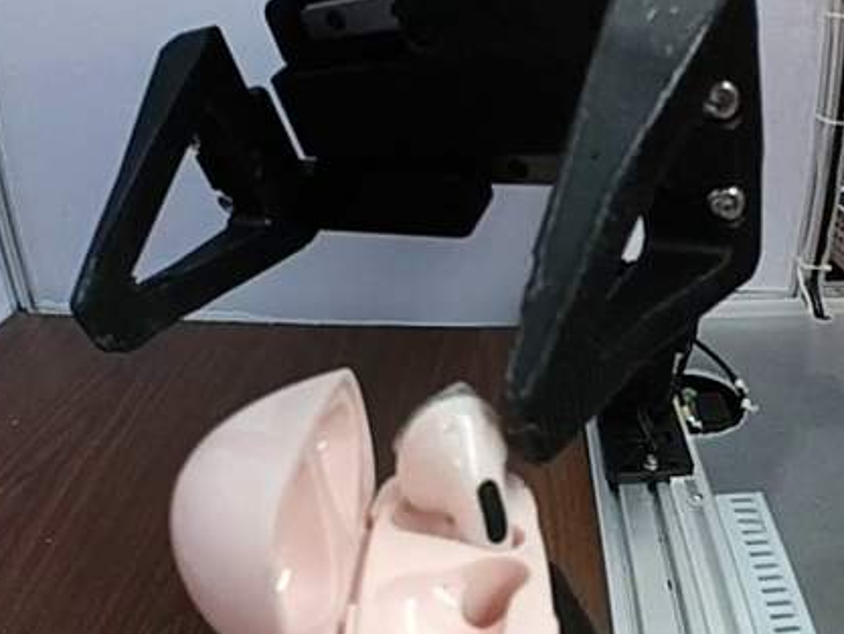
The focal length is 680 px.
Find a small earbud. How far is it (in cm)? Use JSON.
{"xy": [452, 452], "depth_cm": 7.5}
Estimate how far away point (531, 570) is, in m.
0.067
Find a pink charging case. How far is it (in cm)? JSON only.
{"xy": [308, 574], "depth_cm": 6.1}
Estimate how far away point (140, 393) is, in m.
0.611
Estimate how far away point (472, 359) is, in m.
0.661
